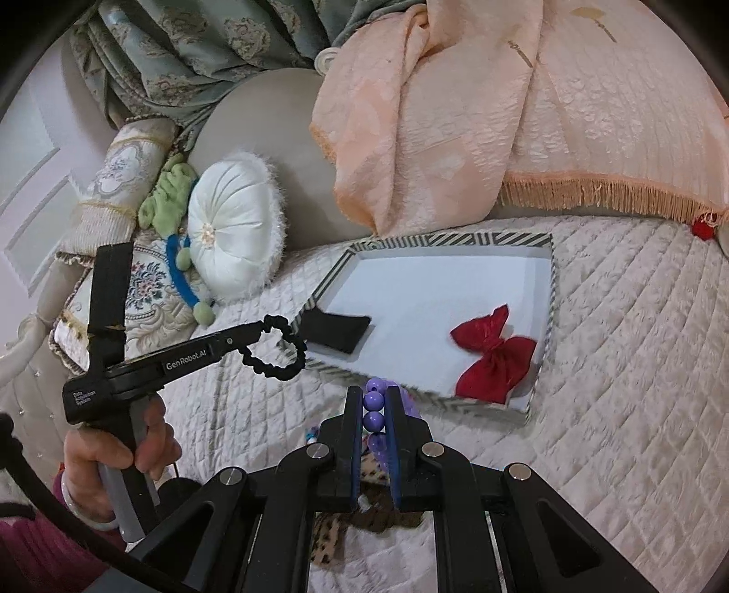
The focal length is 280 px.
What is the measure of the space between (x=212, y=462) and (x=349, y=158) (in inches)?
20.90

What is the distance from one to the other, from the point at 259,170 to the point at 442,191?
0.41 metres

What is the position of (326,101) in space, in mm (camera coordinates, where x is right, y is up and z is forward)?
(-76, 428, 412)

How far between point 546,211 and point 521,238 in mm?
110

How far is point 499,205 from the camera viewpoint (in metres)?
0.37

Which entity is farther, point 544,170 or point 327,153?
point 327,153

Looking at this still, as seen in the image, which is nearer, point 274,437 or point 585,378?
point 585,378

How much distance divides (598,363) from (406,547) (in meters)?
0.23

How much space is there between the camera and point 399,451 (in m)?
0.07

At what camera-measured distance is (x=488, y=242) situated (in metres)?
0.34

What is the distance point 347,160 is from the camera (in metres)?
0.42

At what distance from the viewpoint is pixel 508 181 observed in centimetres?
33.2

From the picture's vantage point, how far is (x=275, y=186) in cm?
55.1

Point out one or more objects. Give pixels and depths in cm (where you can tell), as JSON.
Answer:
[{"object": "purple bead bracelet", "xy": [372, 411]}, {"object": "striped tray", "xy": [552, 293], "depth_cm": 23.6}]

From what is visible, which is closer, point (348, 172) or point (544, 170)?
point (544, 170)

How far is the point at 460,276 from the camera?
0.35 metres

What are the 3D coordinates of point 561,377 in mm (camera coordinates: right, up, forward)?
(176, -48, 207)

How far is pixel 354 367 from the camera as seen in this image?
33.5 centimetres
